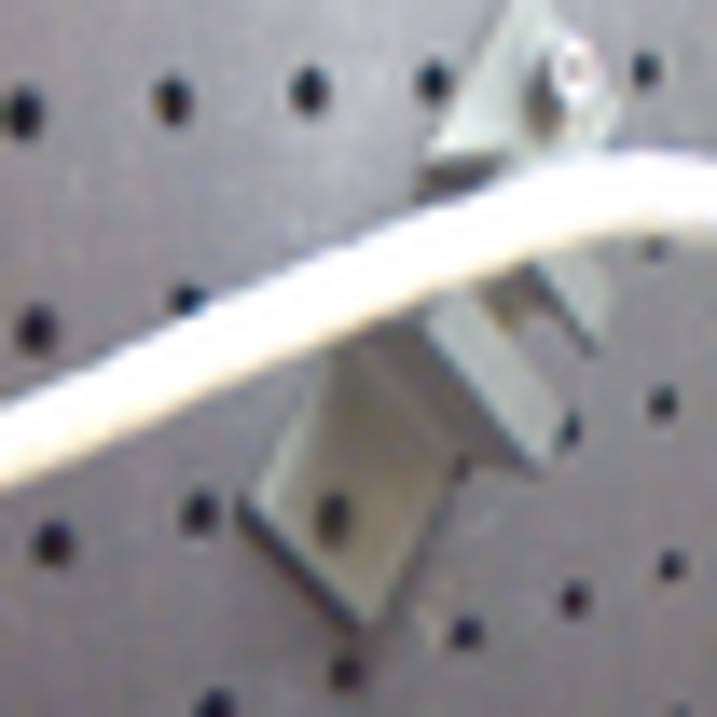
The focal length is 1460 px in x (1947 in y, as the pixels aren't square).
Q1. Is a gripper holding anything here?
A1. No gripper can be seen in the photo, so nothing is seen being held.

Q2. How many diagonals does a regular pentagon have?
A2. A regular pentagon has five diagonals.

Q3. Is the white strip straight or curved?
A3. Gently curved

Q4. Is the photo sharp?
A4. No, it is blurry and looks low in resolution.

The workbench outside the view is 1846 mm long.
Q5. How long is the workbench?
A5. 1846 mm

Q6. depth of the surface at x=20, y=6
Use cm. A rough figure will do.
A6. 21

